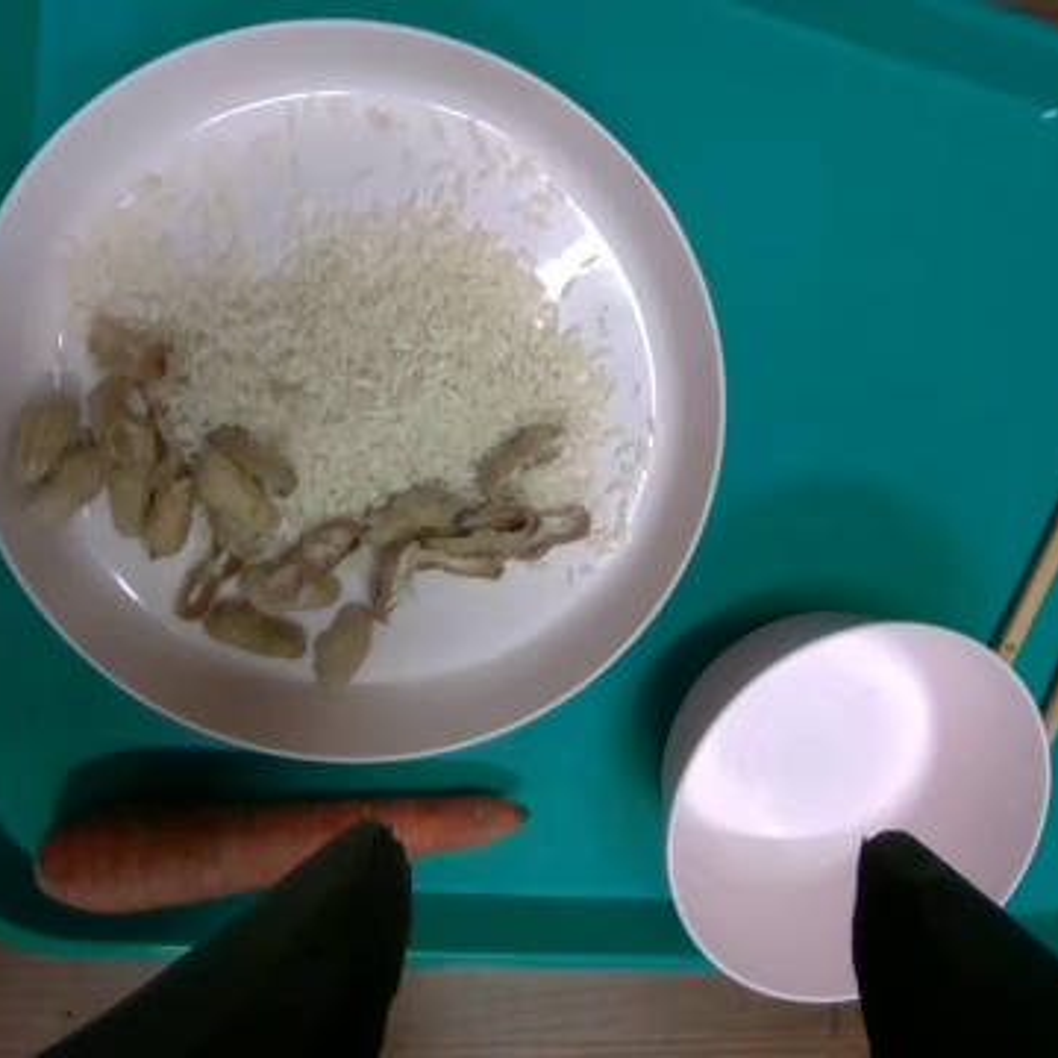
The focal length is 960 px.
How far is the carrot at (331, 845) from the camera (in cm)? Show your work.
Real size ~ 12.2 cm
Edges: (36, 866), (505, 833)
Size in the image = sqrt((505 - 36)**2 + (866 - 833)**2) = 470 px
Distance from the camera = focal length * real size / size in the image = 960 * 12.2 / 470 = 24.9 cm
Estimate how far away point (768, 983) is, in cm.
27.6
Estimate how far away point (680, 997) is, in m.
0.330
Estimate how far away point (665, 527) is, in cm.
27.2
